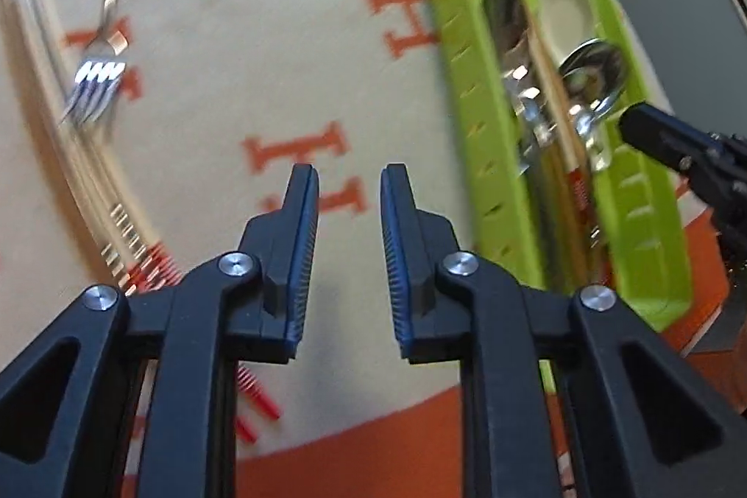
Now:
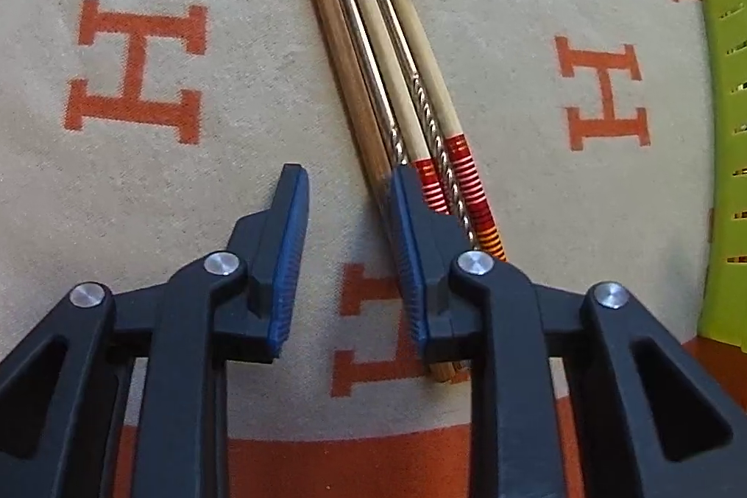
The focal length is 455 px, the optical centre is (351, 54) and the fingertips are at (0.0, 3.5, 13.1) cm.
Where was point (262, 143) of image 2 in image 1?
[34, 268]
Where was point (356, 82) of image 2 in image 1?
[79, 217]
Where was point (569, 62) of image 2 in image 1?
[262, 159]
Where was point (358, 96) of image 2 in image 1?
[82, 227]
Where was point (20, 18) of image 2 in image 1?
out of view
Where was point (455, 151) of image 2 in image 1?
[156, 256]
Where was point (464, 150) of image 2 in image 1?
[164, 254]
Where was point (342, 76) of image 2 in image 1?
[70, 213]
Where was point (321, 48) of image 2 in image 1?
[55, 195]
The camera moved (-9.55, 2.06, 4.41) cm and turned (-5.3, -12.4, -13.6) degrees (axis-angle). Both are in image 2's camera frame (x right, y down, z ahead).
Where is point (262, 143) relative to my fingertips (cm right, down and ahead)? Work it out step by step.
In image 1: (34, 268)
Lens distortion: too large to triangulate
Depth by eye: about 14.2 cm
Right of the camera = (x - centre x) * depth / focal length = (262 - 351) * 14.2 / 455 = -2.8 cm
Down from the camera = (y - centre y) * depth / focal length = (143 - 54) * 14.2 / 455 = 2.8 cm
From the fingertips = (right, down, depth) - fingertips = (-2.8, 2.8, 14.2) - (0.0, 3.5, 13.1) = (-2.8, -0.7, 1.1) cm
Would the fingertips close on that exact spot? maybe
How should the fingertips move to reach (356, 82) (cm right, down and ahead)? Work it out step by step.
In image 1: (79, 217)
Lens distortion: too large to triangulate
Depth by eye: about 14.9 cm
Right of the camera = (x - centre x) * depth / focal length = (356 - 351) * 14.9 / 455 = 0.2 cm
Down from the camera = (y - centre y) * depth / focal length = (82 - 54) * 14.9 / 455 = 0.9 cm
From the fingertips = (right, down, depth) - fingertips = (0.2, 0.9, 14.9) - (0.0, 3.5, 13.1) = (0.2, -2.6, 1.8) cm
Would the fingertips close on that exact spot? no
